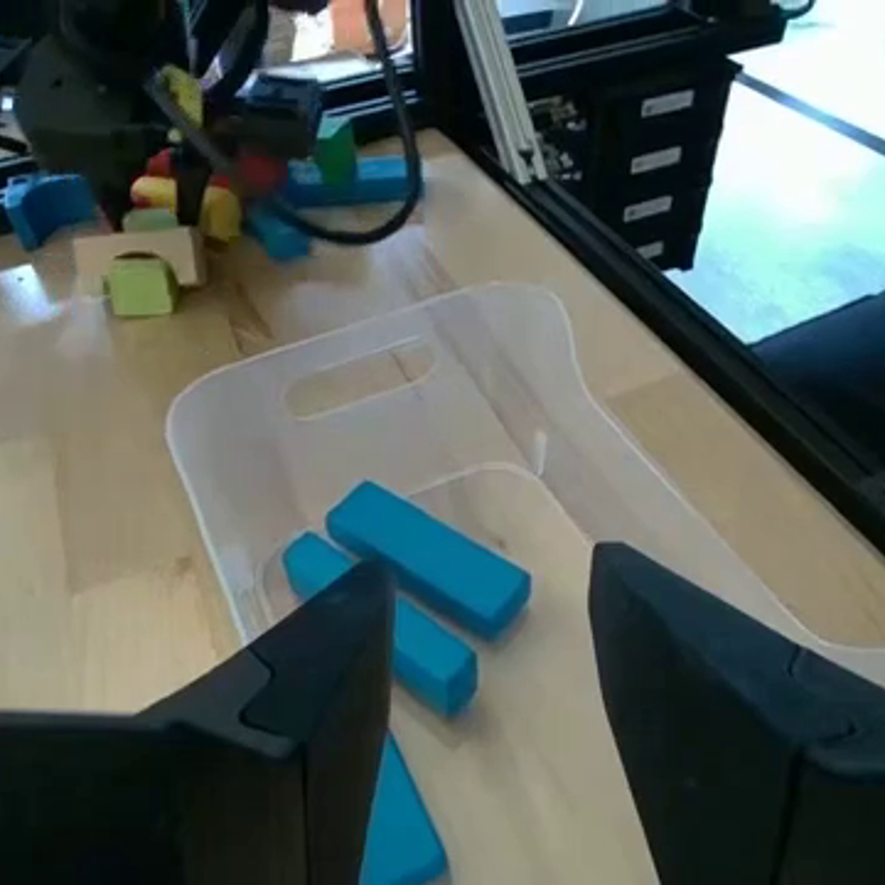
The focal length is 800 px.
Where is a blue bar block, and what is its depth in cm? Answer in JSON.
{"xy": [377, 185], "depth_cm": 48.2}
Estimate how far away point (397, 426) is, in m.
0.35
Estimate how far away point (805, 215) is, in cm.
177.0
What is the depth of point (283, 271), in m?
0.45
